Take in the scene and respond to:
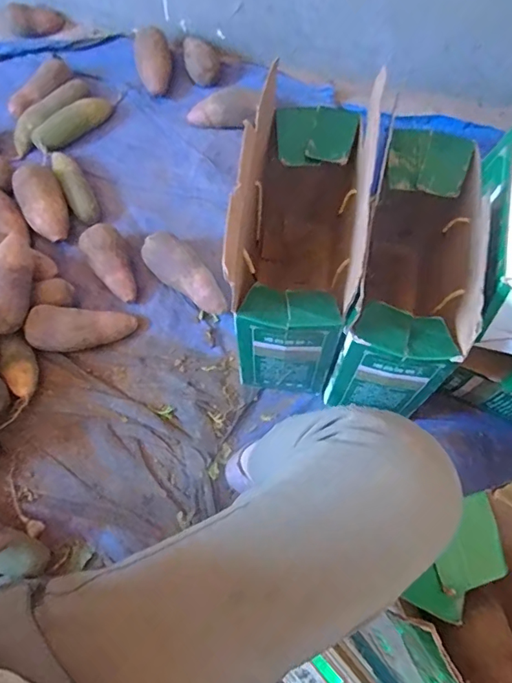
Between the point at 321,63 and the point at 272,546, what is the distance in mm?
1079

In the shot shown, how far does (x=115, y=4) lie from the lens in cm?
104.7

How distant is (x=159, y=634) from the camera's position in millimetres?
312

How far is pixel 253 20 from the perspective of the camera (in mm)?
1014

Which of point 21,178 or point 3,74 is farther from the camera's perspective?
point 3,74

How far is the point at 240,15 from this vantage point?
100.7cm

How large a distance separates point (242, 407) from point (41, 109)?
2.400 ft

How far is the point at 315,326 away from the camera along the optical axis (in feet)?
1.90

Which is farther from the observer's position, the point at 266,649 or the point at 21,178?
the point at 21,178

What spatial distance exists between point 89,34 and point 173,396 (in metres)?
0.88

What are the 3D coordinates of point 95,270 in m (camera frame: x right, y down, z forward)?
(-0.280, -0.125, 0.841)

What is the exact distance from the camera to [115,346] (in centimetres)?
83.3

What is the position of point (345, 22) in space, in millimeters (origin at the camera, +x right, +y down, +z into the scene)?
(185, -660, 996)

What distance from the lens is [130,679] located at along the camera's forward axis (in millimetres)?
317

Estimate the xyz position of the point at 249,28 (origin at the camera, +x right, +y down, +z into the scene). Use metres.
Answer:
(-0.013, -0.669, 1.029)

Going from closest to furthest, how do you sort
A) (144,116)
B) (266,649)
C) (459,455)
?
(266,649) < (459,455) < (144,116)

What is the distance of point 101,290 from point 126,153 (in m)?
0.30

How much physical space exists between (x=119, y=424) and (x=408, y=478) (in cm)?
56.6

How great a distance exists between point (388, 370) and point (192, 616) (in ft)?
1.30

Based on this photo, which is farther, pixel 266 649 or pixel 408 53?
pixel 408 53

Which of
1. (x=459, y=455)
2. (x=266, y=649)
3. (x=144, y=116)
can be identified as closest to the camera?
(x=266, y=649)

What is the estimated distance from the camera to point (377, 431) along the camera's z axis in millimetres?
334

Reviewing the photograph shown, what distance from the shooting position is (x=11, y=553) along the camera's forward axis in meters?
0.61
